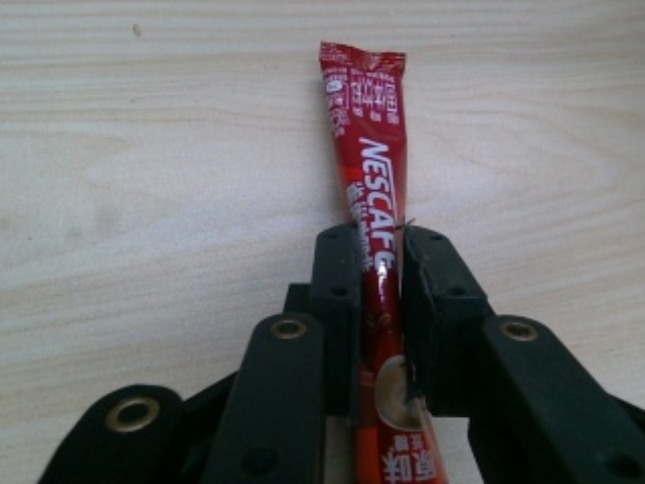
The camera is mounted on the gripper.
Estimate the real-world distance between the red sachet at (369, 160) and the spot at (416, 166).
I'd say 0.035 metres.

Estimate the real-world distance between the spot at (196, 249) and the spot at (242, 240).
I'd say 0.012 metres.

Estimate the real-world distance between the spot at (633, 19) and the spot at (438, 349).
I'd say 0.173 metres.

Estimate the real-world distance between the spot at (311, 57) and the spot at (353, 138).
I'd say 0.057 metres.

